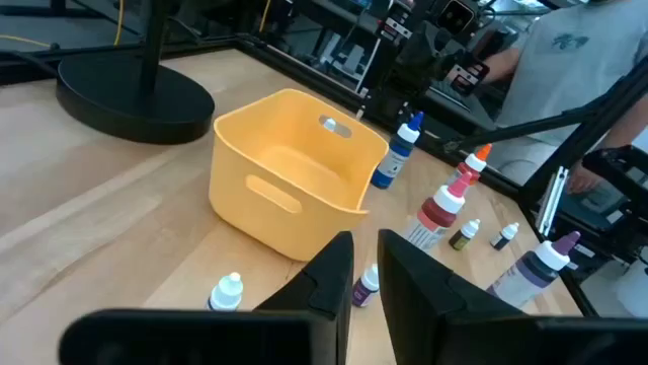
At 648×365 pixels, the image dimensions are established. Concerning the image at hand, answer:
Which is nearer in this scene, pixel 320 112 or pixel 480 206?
pixel 320 112

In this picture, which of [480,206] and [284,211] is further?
[480,206]

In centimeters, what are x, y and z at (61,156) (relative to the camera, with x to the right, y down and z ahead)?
(-20.3, -2.2, 24.7)

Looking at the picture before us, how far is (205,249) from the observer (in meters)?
0.24

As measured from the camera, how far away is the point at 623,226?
2.425 feet

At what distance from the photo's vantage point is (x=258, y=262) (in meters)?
0.26

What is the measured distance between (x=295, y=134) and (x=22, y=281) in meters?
0.29

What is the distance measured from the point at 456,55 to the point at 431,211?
305 millimetres

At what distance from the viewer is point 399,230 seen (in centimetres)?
39.4

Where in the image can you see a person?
[568,61]

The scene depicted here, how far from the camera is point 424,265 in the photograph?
75mm

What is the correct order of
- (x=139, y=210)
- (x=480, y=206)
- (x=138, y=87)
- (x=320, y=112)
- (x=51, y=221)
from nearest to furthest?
(x=51, y=221) < (x=139, y=210) < (x=138, y=87) < (x=320, y=112) < (x=480, y=206)

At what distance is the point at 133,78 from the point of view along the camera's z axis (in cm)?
33.1

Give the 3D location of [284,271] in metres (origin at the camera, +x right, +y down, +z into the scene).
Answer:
(-0.035, 0.069, 0.264)

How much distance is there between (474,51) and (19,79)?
0.56 m

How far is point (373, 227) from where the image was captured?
37.0cm

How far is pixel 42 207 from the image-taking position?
0.21 meters

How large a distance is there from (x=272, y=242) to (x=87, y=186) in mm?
143
